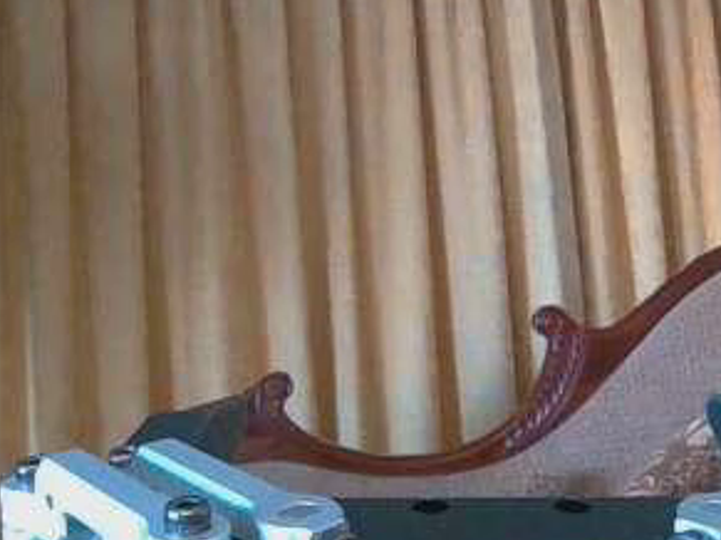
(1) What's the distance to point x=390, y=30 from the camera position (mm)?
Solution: Somewhere near 2470 millimeters.
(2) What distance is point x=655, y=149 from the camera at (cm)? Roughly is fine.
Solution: That's 254 centimeters.
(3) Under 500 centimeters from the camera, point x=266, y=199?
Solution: yes
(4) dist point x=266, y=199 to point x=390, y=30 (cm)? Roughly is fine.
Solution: Approximately 53 centimeters.
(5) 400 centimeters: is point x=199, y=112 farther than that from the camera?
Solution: no
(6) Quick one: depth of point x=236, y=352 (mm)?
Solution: It's about 2446 millimeters away.
